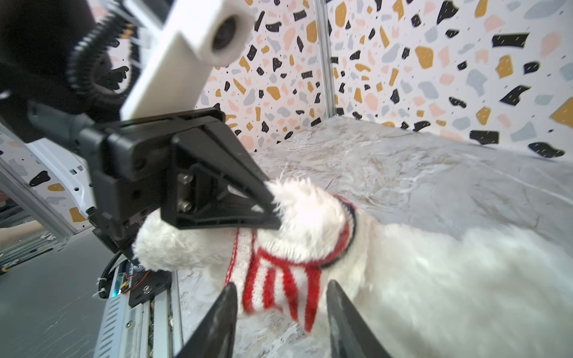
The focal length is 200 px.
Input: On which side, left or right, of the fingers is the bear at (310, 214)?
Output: Right.
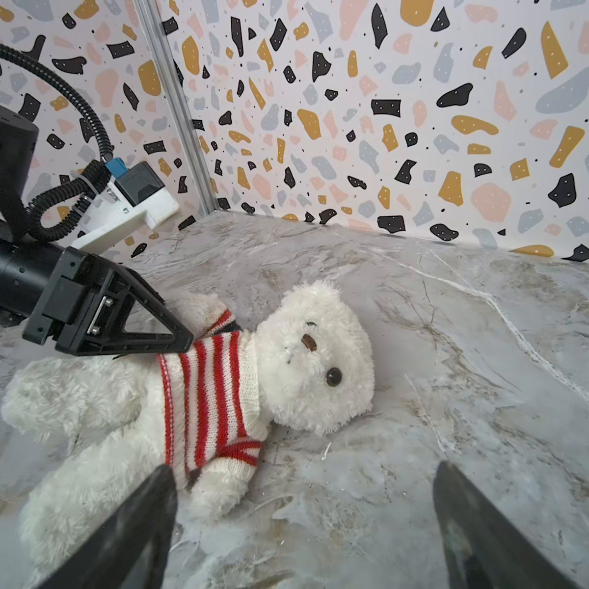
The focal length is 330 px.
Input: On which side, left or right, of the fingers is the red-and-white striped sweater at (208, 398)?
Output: Left.
